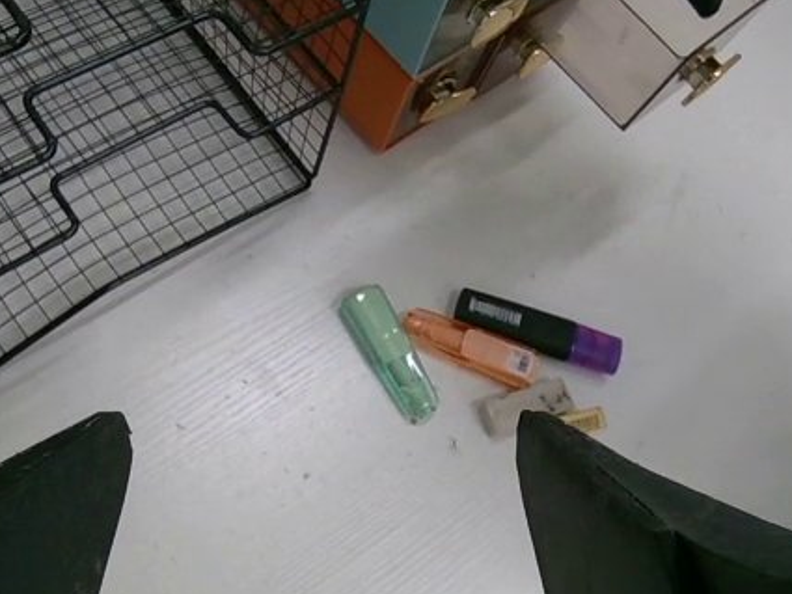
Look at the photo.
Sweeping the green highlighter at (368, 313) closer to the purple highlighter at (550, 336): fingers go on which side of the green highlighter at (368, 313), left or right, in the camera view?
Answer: Left
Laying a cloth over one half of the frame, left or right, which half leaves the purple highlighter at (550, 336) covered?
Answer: Right
